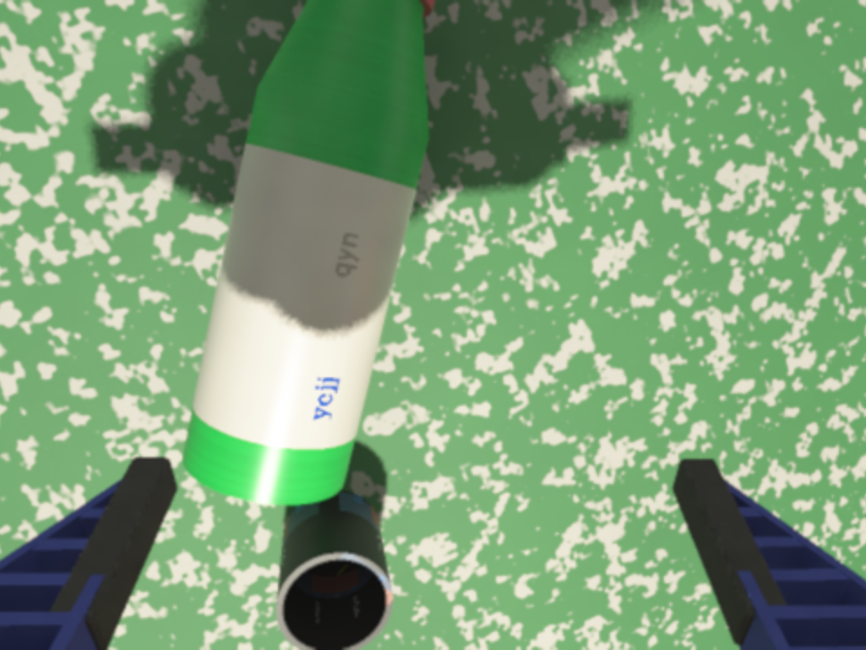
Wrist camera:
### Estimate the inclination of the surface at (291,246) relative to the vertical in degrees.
~75°

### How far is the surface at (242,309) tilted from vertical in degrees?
~51°

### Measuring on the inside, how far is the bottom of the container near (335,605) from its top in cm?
~3.5 centimetres

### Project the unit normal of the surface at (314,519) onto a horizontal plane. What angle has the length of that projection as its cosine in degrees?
~0°

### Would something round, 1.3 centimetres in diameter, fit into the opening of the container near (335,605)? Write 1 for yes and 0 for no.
1

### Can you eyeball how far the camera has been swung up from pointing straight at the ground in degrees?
~16°

